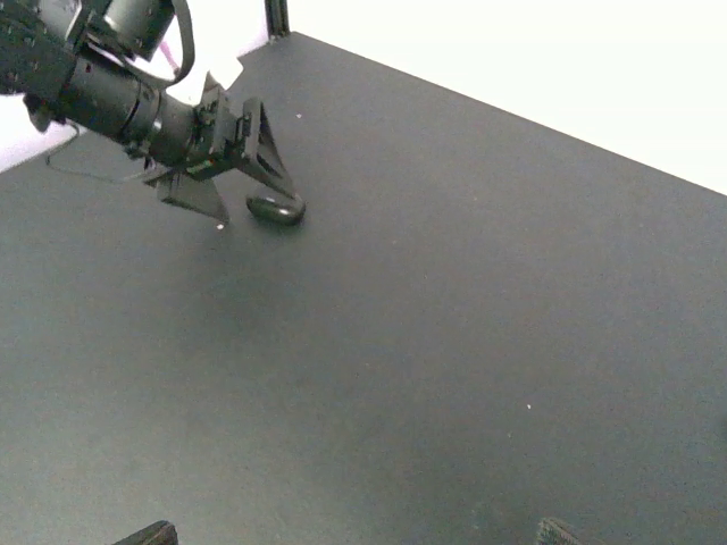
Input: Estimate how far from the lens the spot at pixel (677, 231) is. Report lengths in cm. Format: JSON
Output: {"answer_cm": 52.6}
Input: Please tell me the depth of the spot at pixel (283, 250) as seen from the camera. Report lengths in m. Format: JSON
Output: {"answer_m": 0.493}
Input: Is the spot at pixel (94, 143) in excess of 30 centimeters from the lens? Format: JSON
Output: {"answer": true}
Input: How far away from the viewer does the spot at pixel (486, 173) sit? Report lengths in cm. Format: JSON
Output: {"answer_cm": 58.4}
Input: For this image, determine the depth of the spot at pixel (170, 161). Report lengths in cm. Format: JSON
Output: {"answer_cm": 40.4}
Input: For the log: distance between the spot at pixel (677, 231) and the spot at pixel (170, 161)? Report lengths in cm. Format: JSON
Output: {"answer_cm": 50.7}
